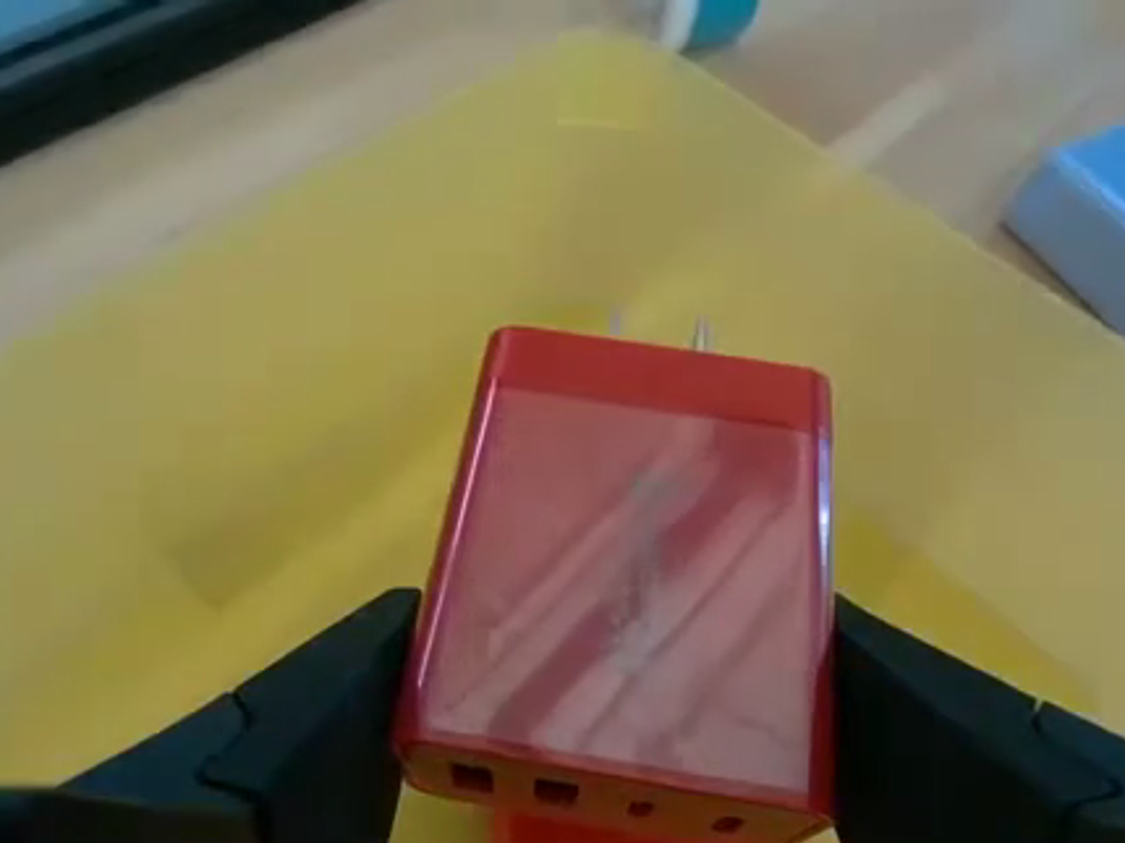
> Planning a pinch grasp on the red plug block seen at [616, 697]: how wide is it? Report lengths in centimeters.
About 4 centimeters, judging by the image.
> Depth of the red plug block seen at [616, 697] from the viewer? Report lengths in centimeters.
8 centimeters, roughly.
